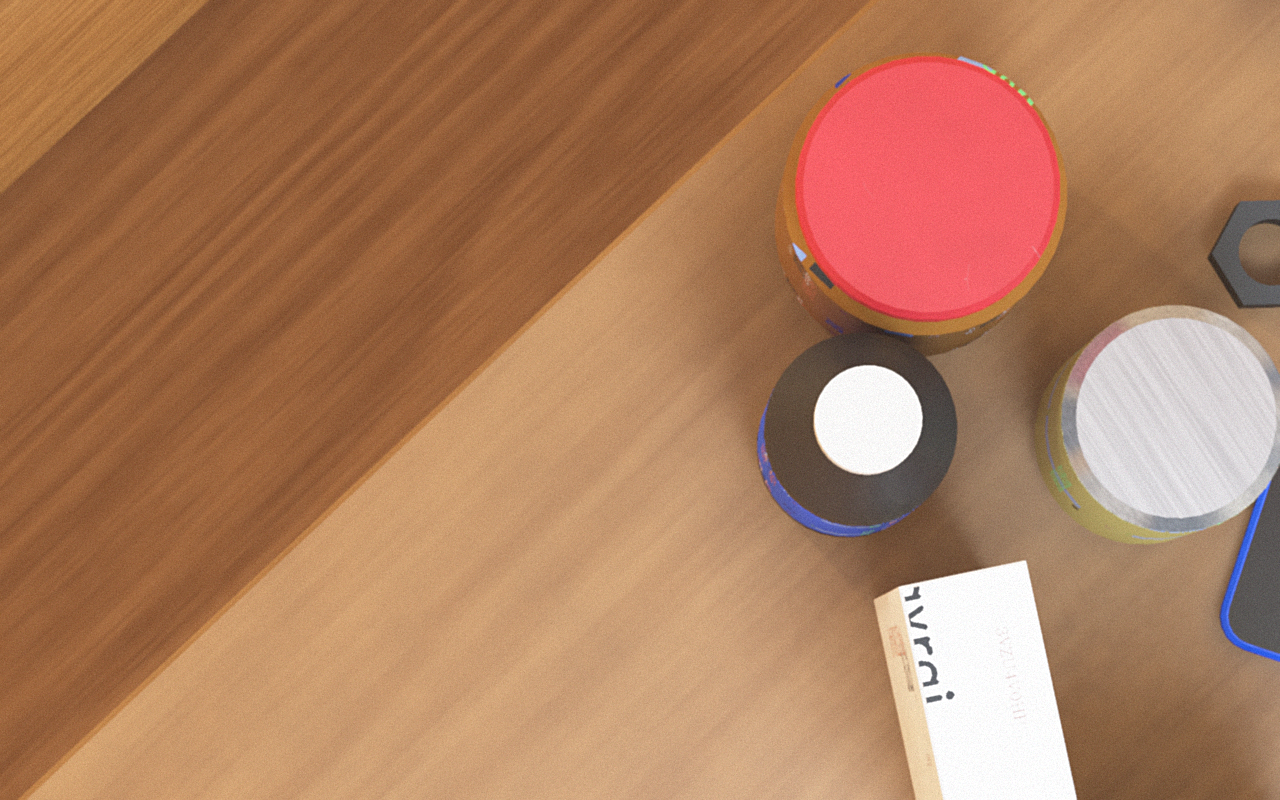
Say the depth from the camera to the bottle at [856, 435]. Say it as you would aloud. one hundred sixty-two centimetres
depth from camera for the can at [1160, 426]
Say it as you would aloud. one hundred sixty-seven centimetres
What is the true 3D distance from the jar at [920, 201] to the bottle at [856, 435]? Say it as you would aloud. eight centimetres
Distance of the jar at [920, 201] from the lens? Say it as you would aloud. one hundred sixty-seven centimetres
